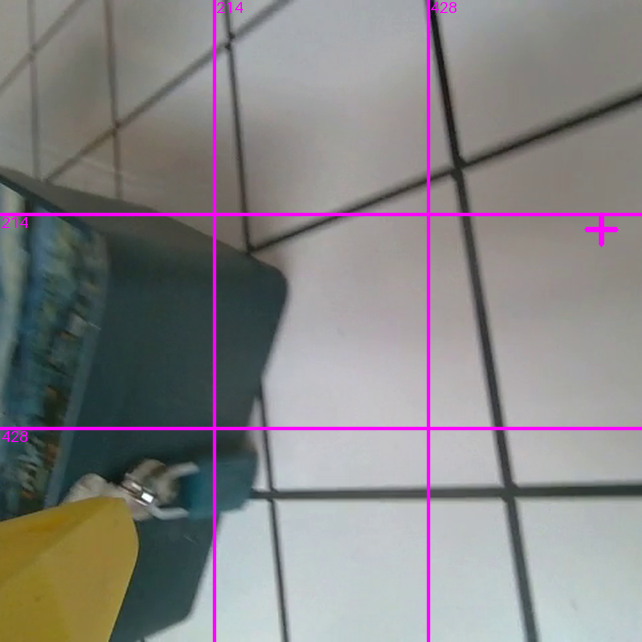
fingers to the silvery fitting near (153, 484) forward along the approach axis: 7 centimetres.
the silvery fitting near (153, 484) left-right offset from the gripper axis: 8 centimetres left.
